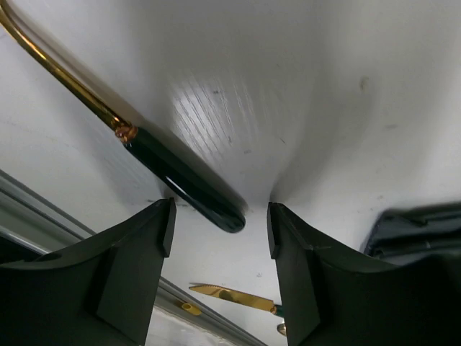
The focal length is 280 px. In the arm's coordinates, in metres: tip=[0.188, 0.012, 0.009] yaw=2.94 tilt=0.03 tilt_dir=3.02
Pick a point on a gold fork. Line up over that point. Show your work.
Gold fork: pixel (188, 190)
Spot straight below the gripper: (218, 207)
Error right in the image ≈ -0.013 m
Error up in the image ≈ 0.021 m
Image right, in the arm's axes = (cos(yaw), sin(yaw)) = (cos(2.94), sin(2.94)) = (-0.980, 0.200)
Image up, in the arm's axes = (-sin(yaw), cos(yaw)) = (-0.200, -0.980)
Move = error right × image right + error up × image up = -0.013 × (-0.980, 0.200) + 0.021 × (-0.200, -0.980) = (0.009, -0.023) m
New position = tip + move = (0.188, 0.012) + (0.009, -0.023) = (0.197, -0.011) m
Distance to move = √(0.009² + (-0.023)²) = 0.025 m
Lined up before moving (within 0.02 m)? 0.025 ≥ 0.02, so no
